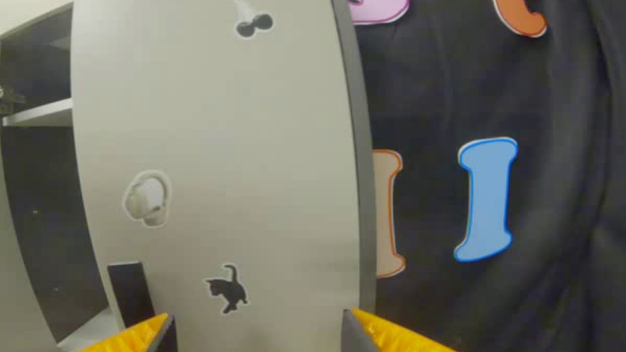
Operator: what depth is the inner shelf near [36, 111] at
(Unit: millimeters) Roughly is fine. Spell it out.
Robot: three hundred fifty-seven millimetres
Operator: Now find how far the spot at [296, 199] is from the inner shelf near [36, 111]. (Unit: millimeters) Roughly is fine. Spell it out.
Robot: four hundred millimetres
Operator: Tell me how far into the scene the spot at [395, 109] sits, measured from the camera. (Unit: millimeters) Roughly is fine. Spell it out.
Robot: six hundred forty-two millimetres
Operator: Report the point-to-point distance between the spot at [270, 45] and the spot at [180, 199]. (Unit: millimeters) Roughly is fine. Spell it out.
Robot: one hundred eighty-seven millimetres
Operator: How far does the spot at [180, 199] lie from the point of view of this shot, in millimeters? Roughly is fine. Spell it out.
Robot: two hundred ninety-five millimetres
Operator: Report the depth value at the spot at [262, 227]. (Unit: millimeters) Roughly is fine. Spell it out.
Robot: three hundred sixteen millimetres
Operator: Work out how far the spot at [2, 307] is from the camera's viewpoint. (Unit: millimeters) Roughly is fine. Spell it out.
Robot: two hundred ninety-one millimetres
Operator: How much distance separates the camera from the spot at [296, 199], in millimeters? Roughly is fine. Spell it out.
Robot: three hundred twenty-one millimetres
